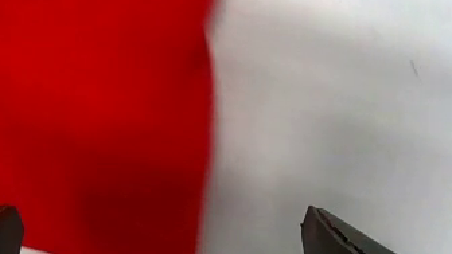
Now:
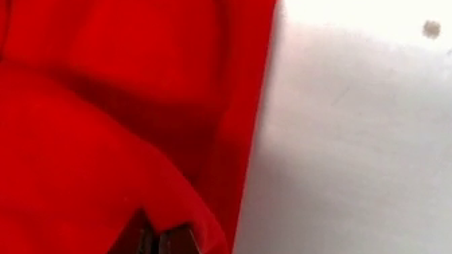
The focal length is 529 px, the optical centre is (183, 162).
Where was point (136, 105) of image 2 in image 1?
out of view
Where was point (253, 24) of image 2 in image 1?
out of view
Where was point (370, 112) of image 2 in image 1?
out of view
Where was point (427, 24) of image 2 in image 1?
out of view
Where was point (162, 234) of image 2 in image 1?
on the gripper
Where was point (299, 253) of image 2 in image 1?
out of view
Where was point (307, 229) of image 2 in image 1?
out of view
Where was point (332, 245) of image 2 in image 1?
out of view
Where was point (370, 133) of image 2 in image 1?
out of view
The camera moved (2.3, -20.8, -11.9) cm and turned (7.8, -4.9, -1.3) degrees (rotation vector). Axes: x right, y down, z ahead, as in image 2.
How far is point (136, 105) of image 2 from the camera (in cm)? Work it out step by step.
Same point in image 1: out of view, so can't triangulate
Depth by eye ≈ 20.4 cm
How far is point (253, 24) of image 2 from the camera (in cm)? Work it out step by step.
Same point in image 1: out of view, so can't triangulate
Depth by eye ≈ 20.4 cm
